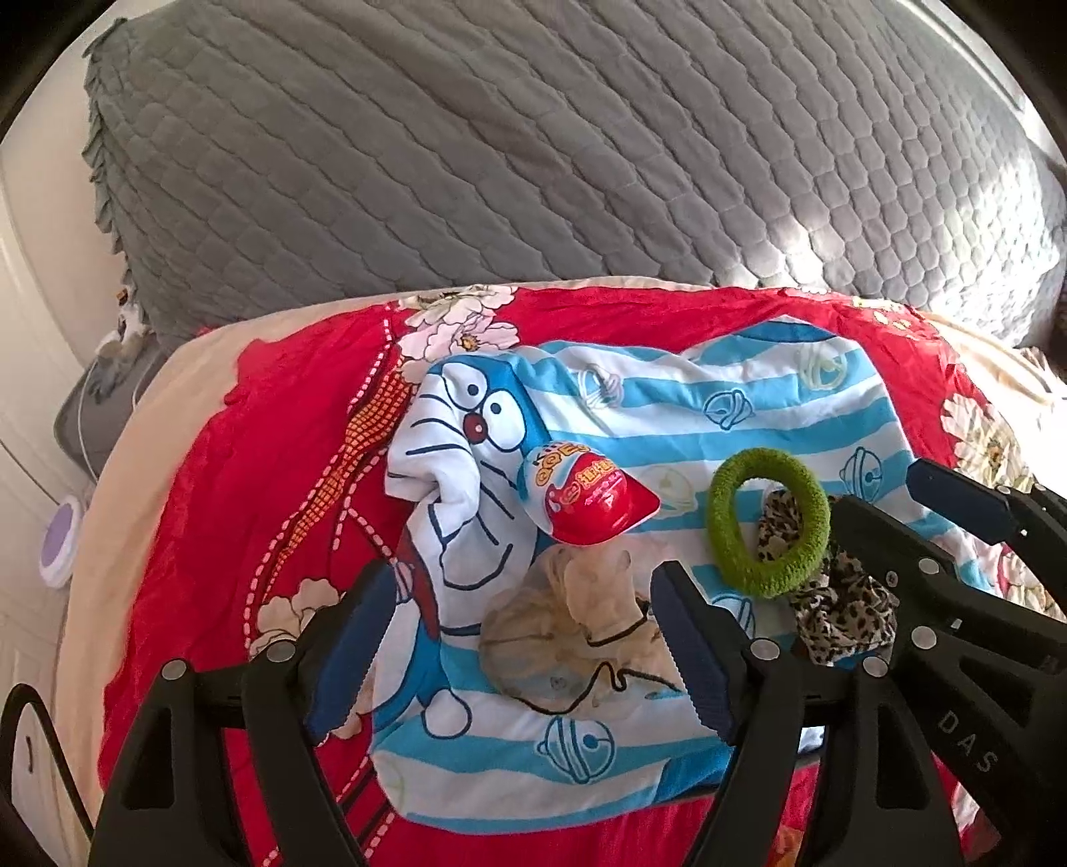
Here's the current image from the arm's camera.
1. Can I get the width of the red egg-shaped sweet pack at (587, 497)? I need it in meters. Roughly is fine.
0.06 meters
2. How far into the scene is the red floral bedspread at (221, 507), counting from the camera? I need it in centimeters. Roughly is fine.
22 centimeters
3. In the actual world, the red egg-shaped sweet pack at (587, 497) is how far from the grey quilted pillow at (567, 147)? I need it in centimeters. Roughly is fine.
34 centimeters
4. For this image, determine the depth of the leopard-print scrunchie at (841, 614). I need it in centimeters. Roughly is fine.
15 centimeters
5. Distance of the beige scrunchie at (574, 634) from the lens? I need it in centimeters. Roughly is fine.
15 centimeters
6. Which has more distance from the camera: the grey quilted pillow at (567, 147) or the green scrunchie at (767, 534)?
the grey quilted pillow
